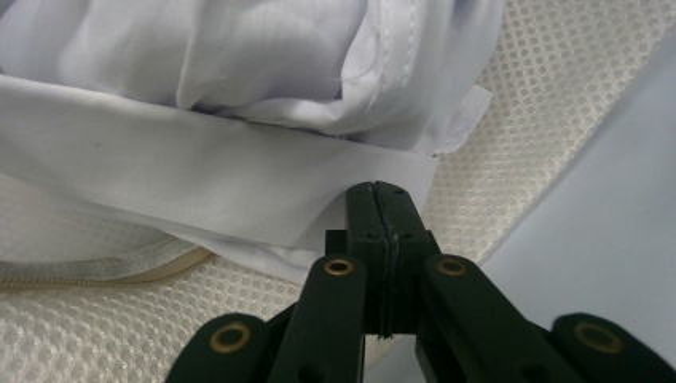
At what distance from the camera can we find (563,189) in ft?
0.45

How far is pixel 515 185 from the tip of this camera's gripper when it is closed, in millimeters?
63

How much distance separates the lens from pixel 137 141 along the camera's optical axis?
0.09 m

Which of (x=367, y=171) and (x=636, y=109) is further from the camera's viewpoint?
(x=636, y=109)

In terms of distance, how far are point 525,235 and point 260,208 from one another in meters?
0.10

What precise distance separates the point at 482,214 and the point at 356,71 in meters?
0.08

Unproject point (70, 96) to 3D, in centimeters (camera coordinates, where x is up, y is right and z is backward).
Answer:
(2.2, -6.2, -8.0)

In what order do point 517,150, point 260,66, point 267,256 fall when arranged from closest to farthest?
point 260,66 → point 267,256 → point 517,150

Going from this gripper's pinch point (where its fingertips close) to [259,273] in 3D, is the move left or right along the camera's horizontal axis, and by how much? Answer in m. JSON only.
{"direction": "left", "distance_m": 0.034}

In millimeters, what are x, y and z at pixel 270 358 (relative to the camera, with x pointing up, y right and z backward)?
(-24, -10, -49)

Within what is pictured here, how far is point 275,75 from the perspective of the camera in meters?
0.08

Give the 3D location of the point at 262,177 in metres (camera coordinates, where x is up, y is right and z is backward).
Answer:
(0.004, -0.021, -0.094)

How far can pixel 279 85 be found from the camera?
8.1cm

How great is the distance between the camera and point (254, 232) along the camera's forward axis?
9.8 centimetres

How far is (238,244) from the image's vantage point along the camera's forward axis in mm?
104

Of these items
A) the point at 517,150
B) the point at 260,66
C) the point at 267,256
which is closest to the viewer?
the point at 260,66

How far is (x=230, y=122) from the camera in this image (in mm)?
87

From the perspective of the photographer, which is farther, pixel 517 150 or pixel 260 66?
pixel 517 150

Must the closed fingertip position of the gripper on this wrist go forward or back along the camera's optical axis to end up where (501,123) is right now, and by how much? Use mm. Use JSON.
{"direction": "forward", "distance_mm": 35}

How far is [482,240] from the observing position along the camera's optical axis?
4.92 inches

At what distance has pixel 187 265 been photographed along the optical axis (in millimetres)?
111

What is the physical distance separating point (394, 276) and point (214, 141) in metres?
0.06

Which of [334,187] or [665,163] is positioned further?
[665,163]

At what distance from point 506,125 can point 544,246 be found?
5.4 cm

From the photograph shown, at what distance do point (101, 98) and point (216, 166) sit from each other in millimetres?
30

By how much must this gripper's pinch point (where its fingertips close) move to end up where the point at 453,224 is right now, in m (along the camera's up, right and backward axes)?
(-0.005, 0.034, -0.016)

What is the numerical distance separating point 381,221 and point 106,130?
7.1 centimetres
